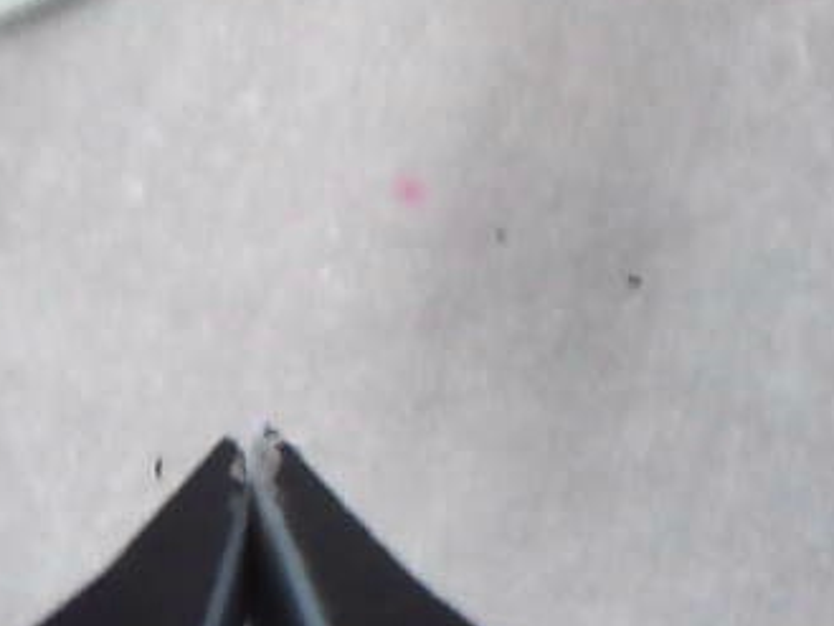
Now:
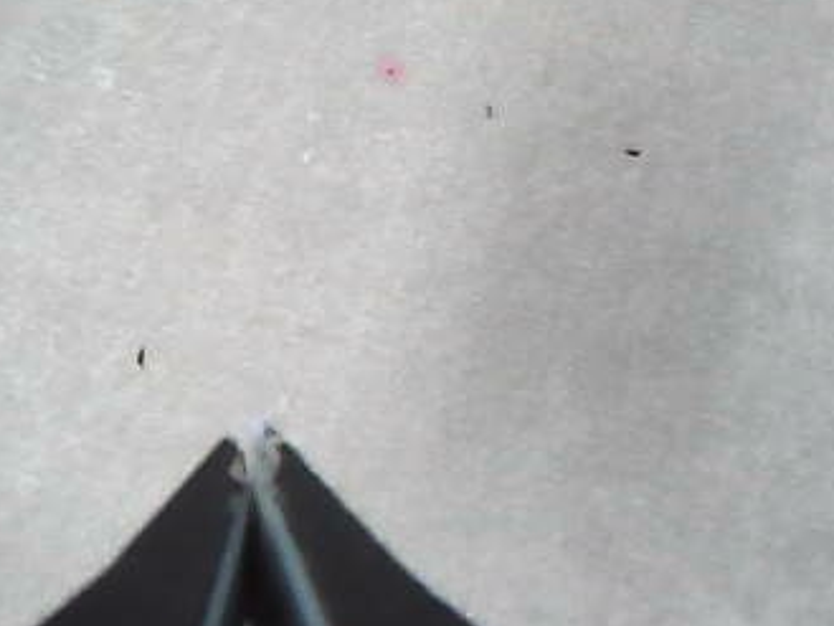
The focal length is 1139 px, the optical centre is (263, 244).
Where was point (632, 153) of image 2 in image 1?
[634, 277]
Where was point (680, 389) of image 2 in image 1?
[668, 516]
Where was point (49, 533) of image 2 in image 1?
out of view
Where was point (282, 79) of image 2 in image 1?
[305, 195]
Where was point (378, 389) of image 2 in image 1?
[384, 507]
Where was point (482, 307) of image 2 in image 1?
[486, 430]
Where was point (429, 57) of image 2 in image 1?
[446, 178]
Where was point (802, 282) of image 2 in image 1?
[786, 415]
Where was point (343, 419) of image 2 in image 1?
hidden
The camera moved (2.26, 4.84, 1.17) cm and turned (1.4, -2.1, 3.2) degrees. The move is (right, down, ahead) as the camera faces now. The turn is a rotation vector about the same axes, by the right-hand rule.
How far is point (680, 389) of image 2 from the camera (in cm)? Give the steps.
Same point in image 1: (668, 516)
Lens distortion: small
With the camera's turn undone = (668, 516) rotated by (-1.4, 2.1, -3.2) degrees = (734, 525)
Disparity in y = 525 - 389 = 136 px
Pixels from centre = 525 - 244 = 281 px
Depth = (focal length × move down - pixels from centre × move ahead) / disparity = (1139 × 4.84 - 281 × 1.17) / 136 = (5512.76 - 328.77) / 136 = 5183.99 / 136 = 38.1 cm
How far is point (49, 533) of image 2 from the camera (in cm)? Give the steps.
Same point in image 1: out of view, so can't triangulate
Depth by eye ≈ 34.4 cm
